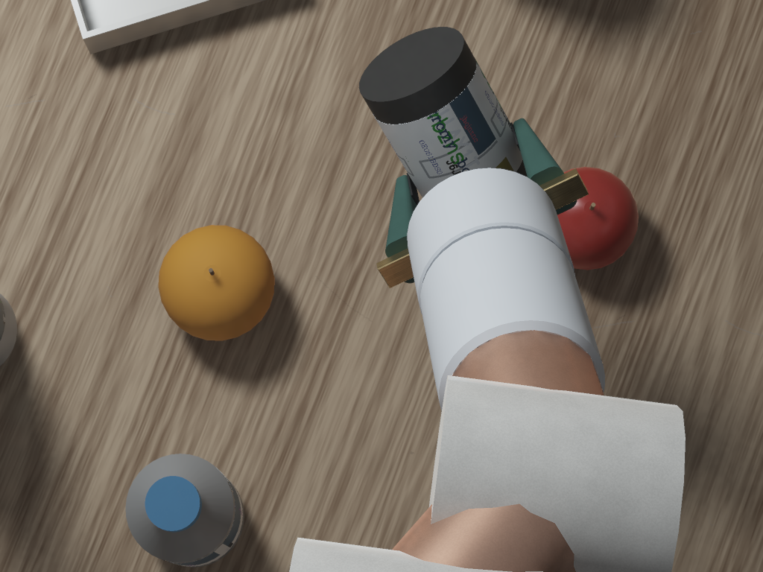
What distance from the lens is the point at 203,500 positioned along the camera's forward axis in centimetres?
108.9

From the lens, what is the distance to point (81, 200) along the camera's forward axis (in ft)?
4.047

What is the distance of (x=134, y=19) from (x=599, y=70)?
0.295 m

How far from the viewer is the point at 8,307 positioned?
1.204 m

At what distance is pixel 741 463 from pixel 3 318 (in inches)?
17.99

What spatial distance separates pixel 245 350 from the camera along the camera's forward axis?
3.994 feet

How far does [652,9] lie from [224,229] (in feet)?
1.025

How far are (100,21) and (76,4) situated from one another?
0.105ft

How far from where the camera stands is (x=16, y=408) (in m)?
1.211

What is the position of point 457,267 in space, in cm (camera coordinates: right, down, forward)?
(3.4, -0.9, 89.0)

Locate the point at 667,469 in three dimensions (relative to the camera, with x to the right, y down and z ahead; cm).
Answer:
(11.1, 7.1, 76.3)

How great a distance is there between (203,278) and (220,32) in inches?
7.19

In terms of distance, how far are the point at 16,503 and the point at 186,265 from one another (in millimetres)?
184

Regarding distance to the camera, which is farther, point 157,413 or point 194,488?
point 157,413

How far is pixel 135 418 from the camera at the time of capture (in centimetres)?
121.0

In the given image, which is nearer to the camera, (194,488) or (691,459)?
(194,488)

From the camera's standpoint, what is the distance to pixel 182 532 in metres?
1.086

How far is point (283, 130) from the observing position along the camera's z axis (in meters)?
1.241

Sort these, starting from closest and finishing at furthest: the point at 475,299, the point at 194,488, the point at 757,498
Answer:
1. the point at 475,299
2. the point at 194,488
3. the point at 757,498

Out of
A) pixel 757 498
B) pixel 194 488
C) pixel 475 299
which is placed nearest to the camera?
pixel 475 299

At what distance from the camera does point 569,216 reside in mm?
1175

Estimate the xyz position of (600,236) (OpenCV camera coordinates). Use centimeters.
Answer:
(13.1, -3.0, 117.5)
